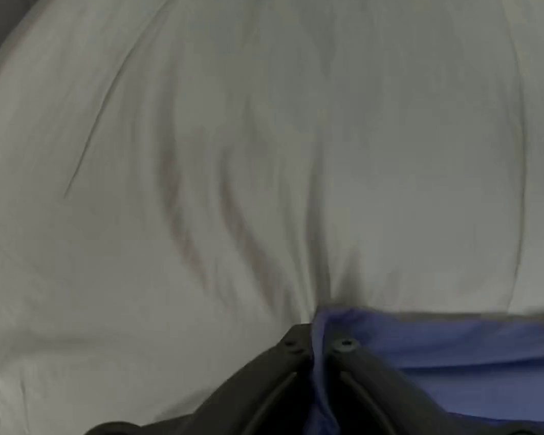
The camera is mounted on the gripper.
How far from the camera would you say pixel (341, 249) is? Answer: 4.6 in
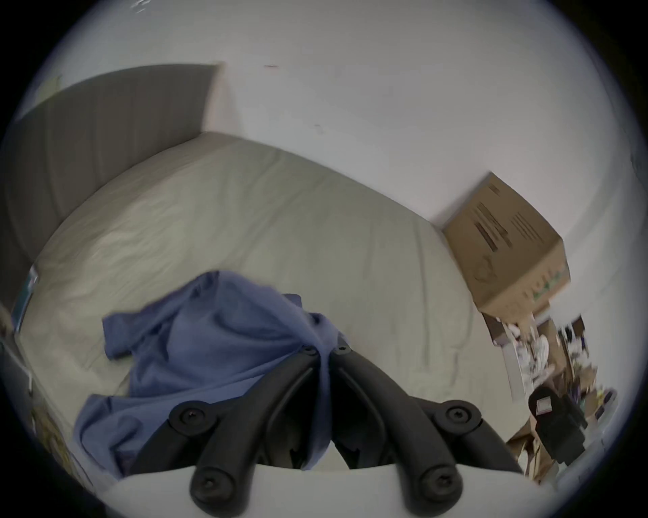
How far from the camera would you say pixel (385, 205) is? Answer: 33.9 in
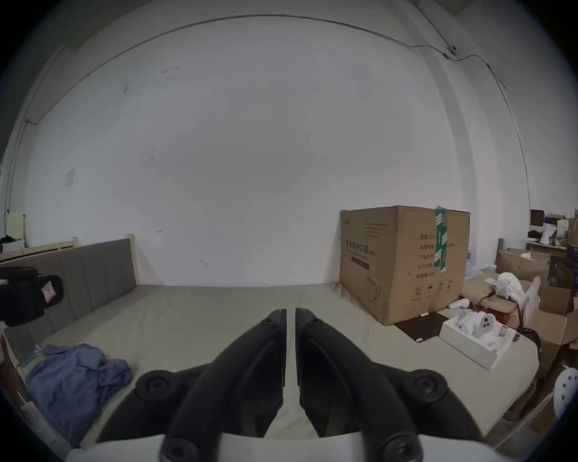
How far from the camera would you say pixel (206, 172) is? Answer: 43.4 in
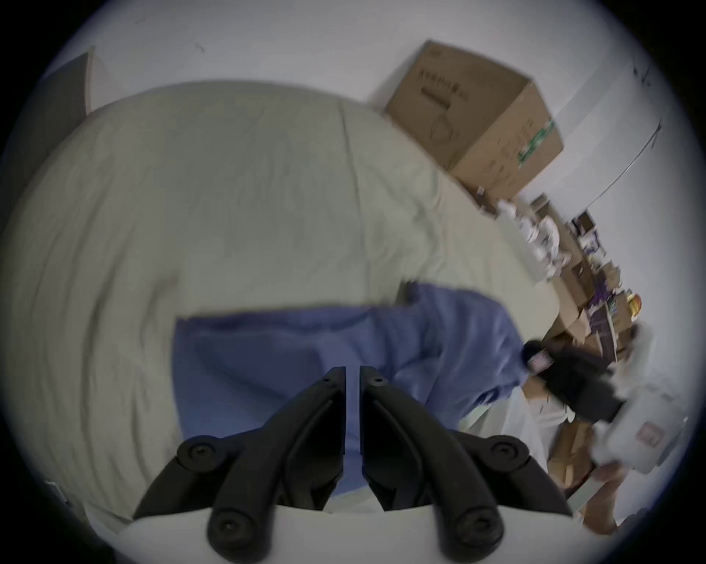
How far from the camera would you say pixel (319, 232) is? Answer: 9.9 in
